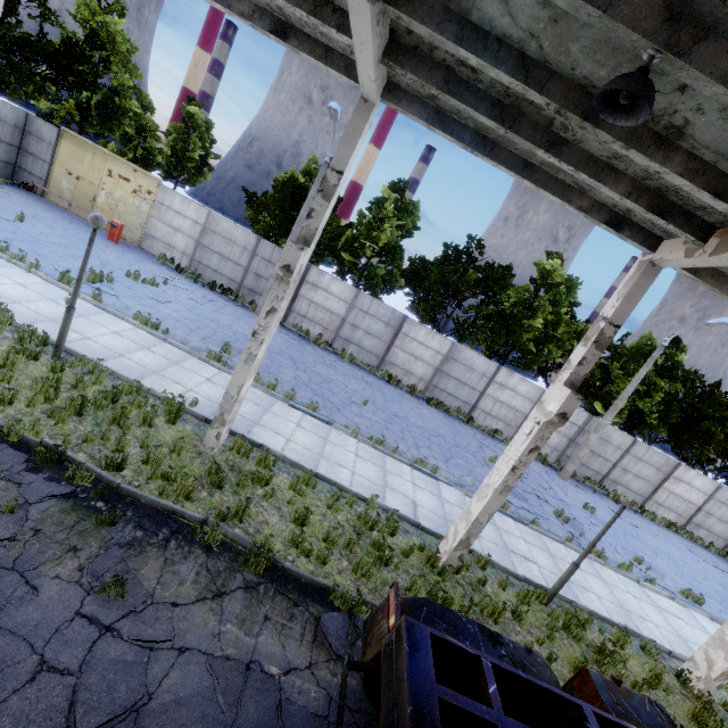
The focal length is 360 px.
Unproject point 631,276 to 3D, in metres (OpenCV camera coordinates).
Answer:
(5.11, -1.66, 6.95)

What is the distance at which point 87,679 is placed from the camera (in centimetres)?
383

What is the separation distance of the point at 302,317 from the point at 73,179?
47.2 feet

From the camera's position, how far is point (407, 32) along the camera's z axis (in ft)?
16.5

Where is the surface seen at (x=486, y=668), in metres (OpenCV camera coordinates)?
(1.46, 3.63, 4.35)

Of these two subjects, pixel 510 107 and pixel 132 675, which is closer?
pixel 132 675

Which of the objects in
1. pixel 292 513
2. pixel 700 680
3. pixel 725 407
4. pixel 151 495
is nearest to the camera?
pixel 151 495

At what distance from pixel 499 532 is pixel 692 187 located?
9870 millimetres

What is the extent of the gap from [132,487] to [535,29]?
337 inches

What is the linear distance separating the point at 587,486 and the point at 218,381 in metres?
21.5

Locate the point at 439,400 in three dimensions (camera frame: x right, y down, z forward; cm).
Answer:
(445, 218, 2144)

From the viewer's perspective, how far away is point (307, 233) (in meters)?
6.95

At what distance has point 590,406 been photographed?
25.8m

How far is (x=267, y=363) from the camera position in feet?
47.1

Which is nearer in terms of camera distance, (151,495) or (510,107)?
(510,107)

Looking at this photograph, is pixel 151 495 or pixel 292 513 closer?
pixel 151 495

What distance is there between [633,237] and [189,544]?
9.30 metres

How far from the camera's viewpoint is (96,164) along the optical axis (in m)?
19.5

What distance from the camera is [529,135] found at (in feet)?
17.8

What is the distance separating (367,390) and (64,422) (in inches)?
479

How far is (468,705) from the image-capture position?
3814 mm

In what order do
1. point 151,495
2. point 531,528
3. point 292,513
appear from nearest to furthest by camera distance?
point 151,495, point 292,513, point 531,528

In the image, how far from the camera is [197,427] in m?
8.59
